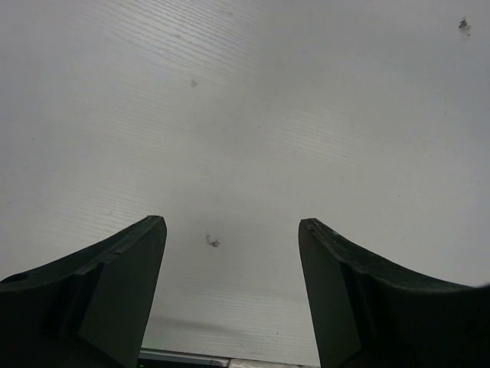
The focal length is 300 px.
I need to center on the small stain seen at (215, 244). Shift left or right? Left, judging by the image.
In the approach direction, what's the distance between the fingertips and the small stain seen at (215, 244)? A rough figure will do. 0.07 m in the pointing direction.
